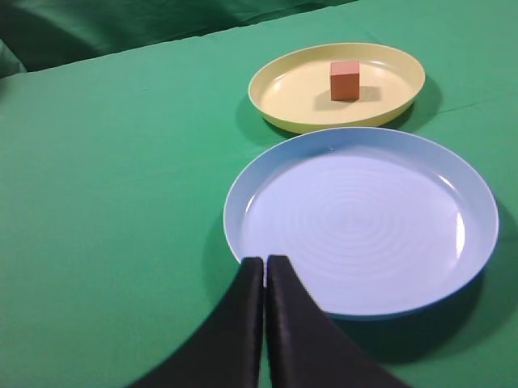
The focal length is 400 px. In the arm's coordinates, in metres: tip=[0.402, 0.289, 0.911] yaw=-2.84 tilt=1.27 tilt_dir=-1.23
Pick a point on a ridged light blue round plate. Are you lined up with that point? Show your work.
Ridged light blue round plate: at (362, 219)
Where the gripper would land, going straight down: below the image
Gap right in the image ≈ 0.063 m
Gap up in the image ≈ 0.155 m
Image right, in the arm's axes = (cos(yaw), sin(yaw)) = (cos(-2.84), sin(-2.84)) = (-0.955, -0.297)
Image up, in the arm's axes = (-sin(yaw), cos(yaw)) = (0.297, -0.955)
Move = gap right × image right + gap up × image up = 0.063 × (-0.955, -0.297) + 0.155 × (0.297, -0.955) = (-0.014, -0.167) m
Target = tip + move = (0.402, 0.289) + (-0.014, -0.167) = (0.388, 0.122) m
Length of the move = √((-0.014)² + (-0.167)²) = 0.168 m
Lined up (within 0.02 m)? 0.168 ≥ 0.02, so no
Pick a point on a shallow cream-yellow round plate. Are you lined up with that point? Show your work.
Shallow cream-yellow round plate: at (283, 81)
Where the gripper would land, going straight down: below the image
Gap right in the image ≈ 0.012 m
Gap up in the image ≈ 0.410 m
Image right, in the arm's axes = (cos(yaw), sin(yaw)) = (cos(-2.84), sin(-2.84)) = (-0.955, -0.297)
Image up, in the arm's axes = (-sin(yaw), cos(yaw)) = (0.297, -0.955)
Move = gap right × image right + gap up × image up = 0.012 × (-0.955, -0.297) + 0.410 × (0.297, -0.955) = (0.110, -0.395) m
Target = tip + move = (0.402, 0.289) + (0.110, -0.395) = (0.512, -0.106) m
Length of the move = √(0.110² + (-0.395)²) = 0.410 m
Lined up (within 0.02 m)? 0.410 ≥ 0.02, so no
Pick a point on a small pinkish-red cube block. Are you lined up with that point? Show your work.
Small pinkish-red cube block: at (346, 79)
Where the gripper would land, going straight down: below the image
Gap right in the image ≈ 0.082 m
Gap up in the image ≈ 0.351 m
Image right, in the arm's axes = (cos(yaw), sin(yaw)) = (cos(-2.84), sin(-2.84)) = (-0.955, -0.297)
Image up, in the arm's axes = (-sin(yaw), cos(yaw)) = (0.297, -0.955)
Move = gap right × image right + gap up × image up = 0.082 × (-0.955, -0.297) + 0.351 × (0.297, -0.955) = (0.026, -0.360) m
Target = tip + move = (0.402, 0.289) + (0.026, -0.360) = (0.428, -0.071) m
Length of the move = √(0.026² + (-0.360)²) = 0.361 m
Lined up (within 0.02 m)? 0.361 ≥ 0.02, so no
